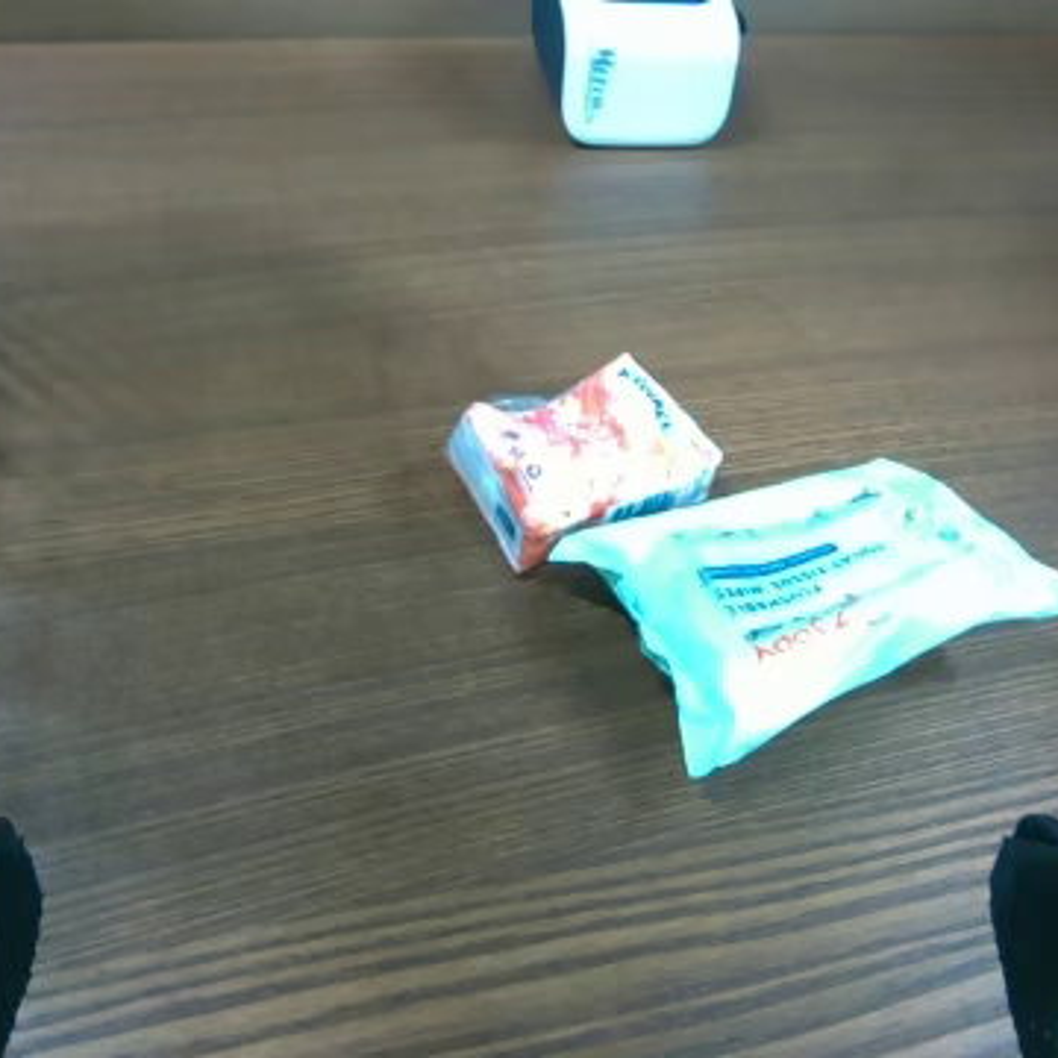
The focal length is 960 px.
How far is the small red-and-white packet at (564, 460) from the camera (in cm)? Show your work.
True size ≈ 7.3 cm
Edge pixels: (474, 498), (686, 411)
Apparent size = sqrt((686 - 474)^2 + (498 - 411)^2) = 229 px
Depth = focal length * true size / apparent size = 960 * 7.3 / 229 = 30.6 cm
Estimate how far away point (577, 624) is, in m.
0.282
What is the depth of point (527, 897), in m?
0.226
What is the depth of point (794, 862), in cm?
23.8
